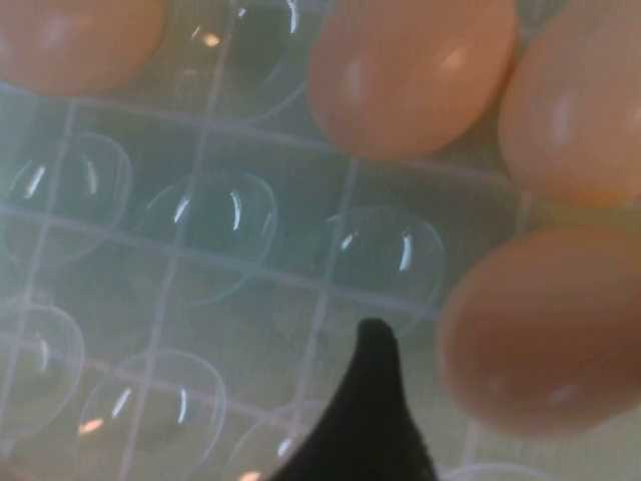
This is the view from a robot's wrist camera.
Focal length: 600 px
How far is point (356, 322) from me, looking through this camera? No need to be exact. About 17 cm
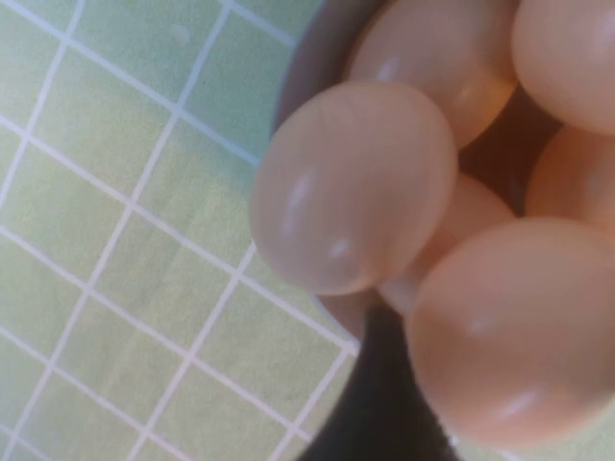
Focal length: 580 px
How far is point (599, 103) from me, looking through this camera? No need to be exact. About 12 cm
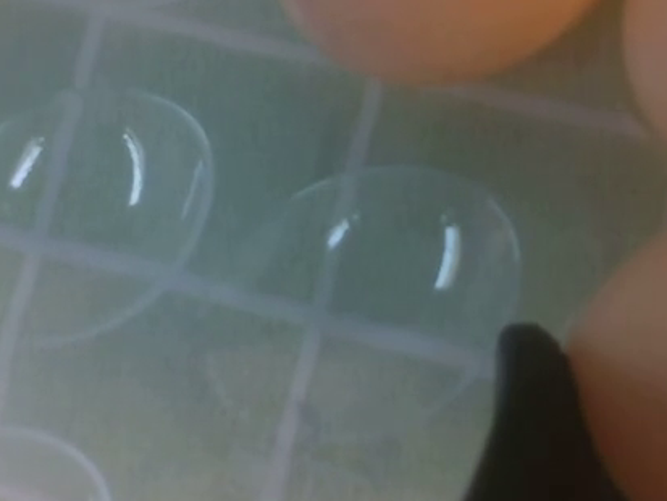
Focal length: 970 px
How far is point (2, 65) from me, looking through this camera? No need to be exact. About 17 cm
